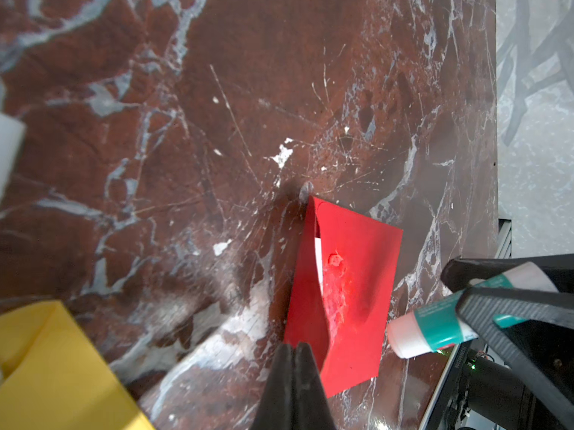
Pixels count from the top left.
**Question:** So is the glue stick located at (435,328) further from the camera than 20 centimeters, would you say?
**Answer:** no

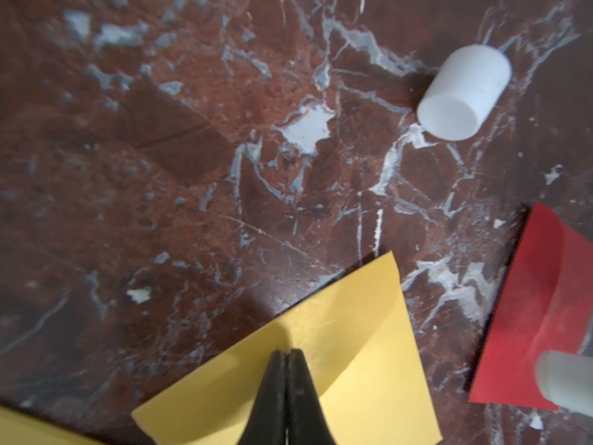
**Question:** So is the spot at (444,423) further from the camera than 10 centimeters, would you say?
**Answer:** yes

